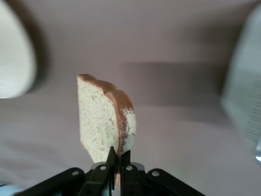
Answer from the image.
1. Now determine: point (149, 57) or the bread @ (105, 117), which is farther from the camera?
That would be point (149, 57).
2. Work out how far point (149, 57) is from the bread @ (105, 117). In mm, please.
Just about 256 mm.
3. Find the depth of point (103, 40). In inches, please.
Roughly 14.3 in from the viewpoint.
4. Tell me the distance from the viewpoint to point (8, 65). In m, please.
Depth: 0.376 m.
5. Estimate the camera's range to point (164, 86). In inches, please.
It's about 16.0 in away.
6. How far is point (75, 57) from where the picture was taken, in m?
Depth: 0.394 m.
